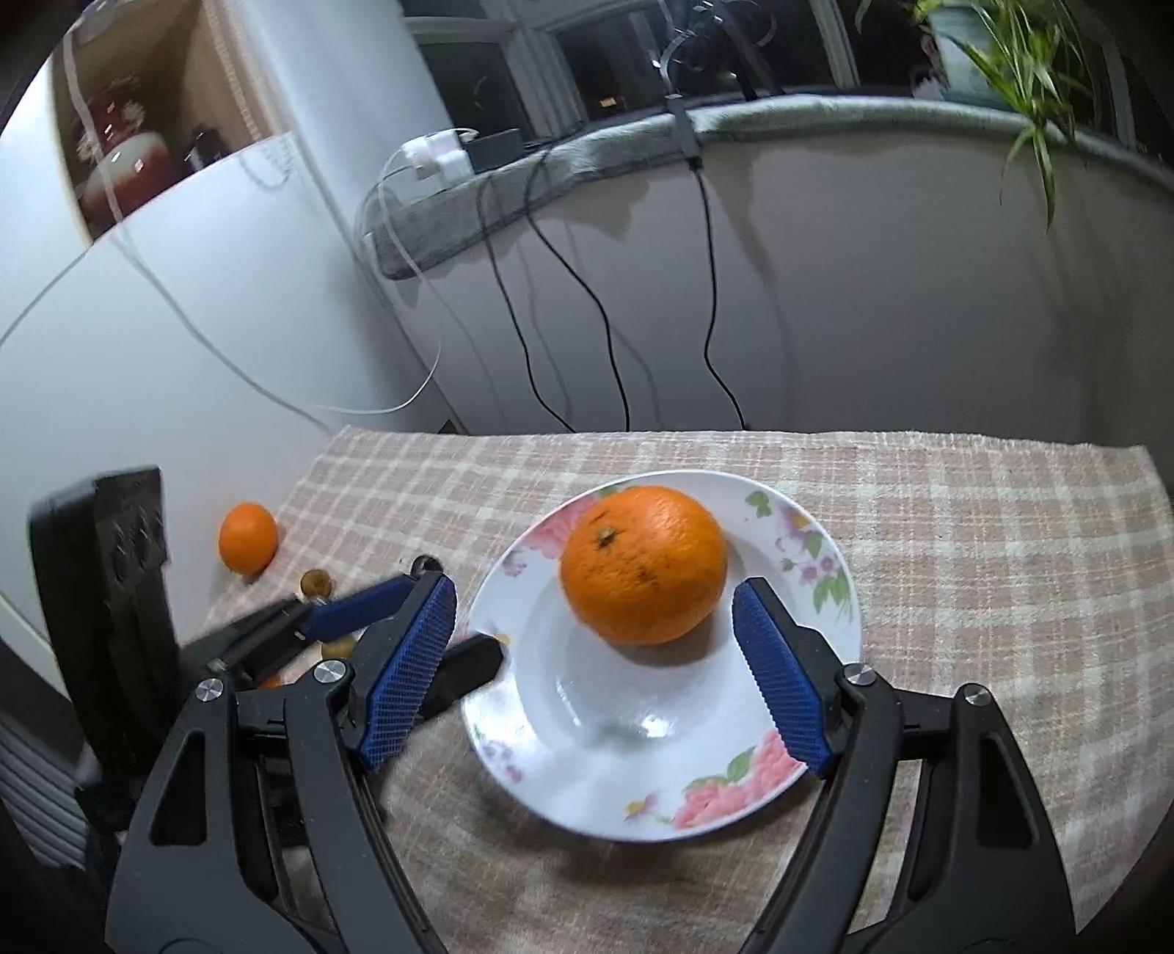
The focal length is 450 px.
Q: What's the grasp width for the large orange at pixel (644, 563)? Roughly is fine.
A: 7cm.
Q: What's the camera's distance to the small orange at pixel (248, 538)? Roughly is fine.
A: 34cm.
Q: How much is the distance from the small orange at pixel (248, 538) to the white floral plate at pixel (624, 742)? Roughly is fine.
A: 39cm.
